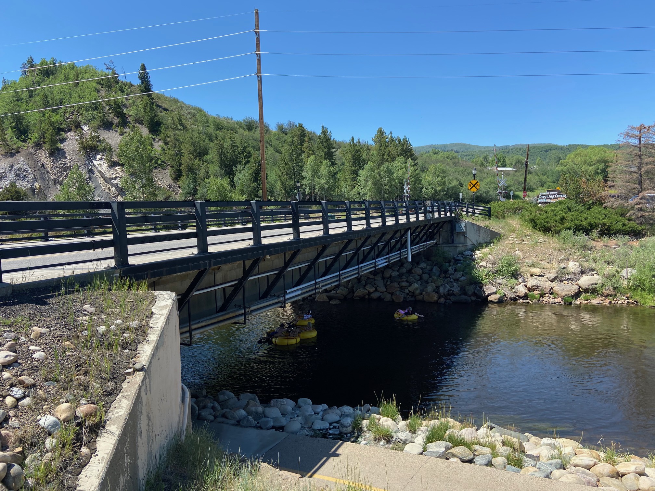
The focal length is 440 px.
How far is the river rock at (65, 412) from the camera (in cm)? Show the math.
Edges: (54, 412), (74, 412)
Actual size ≈ 16.5 cm
Size in pixels = 74 - 54 = 20 px
Depth = focal length · actual size / size in pixels = 440 · 16.5 / 20 = 363.0 cm
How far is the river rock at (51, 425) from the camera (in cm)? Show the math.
Edges: (41, 416), (58, 431)
Actual size ≈ 17.6 cm
Size in pixels = √((58 - 41)² + (431 - 416)²) = 23 px
Depth = focal length · actual size / size in pixels = 440 · 17.6 / 23 = 336.7 cm
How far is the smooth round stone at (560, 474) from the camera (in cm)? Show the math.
Edges: (550, 478), (565, 469)
Actual size ≈ 26.5 cm
Size in pixels = √((565 - 550)² + (478 - 469)²) = 17 px
Depth = focal length · actual size / size in pixels = 440 · 26.5 / 17 = 685.9 cm
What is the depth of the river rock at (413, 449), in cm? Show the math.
Edges: (403, 448), (423, 451)
Actual size ≈ 34.2 cm
Size in pixels = √((423 - 403)² + (451 - 448)²) = 20 px
Depth = focal length · actual size / size in pixels = 440 · 34.2 / 20 = 752.4 cm
